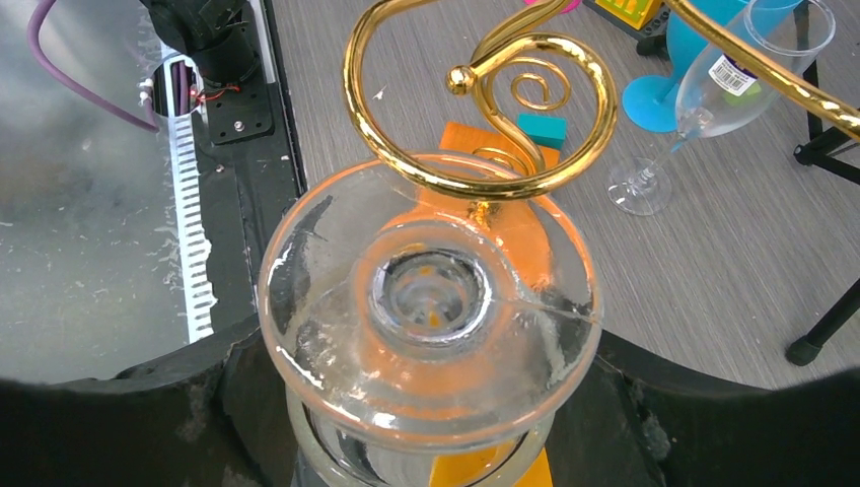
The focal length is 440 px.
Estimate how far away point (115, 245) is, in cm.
44.7
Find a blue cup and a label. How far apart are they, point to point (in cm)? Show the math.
Blue cup: at (649, 96), depth ≈ 48.3 cm
Label: at (729, 75), depth ≈ 26.9 cm
Offset across the image ≈ 8.2 cm
Depth offset = 48.3 - 26.9 = 21.4 cm
Straight-line distance = sqrt(offset across the image^2 + depth offset^2) = sqrt(8.2^2 + 21.4^2) = 22.9 cm
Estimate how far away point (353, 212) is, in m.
0.087
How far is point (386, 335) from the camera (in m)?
0.076
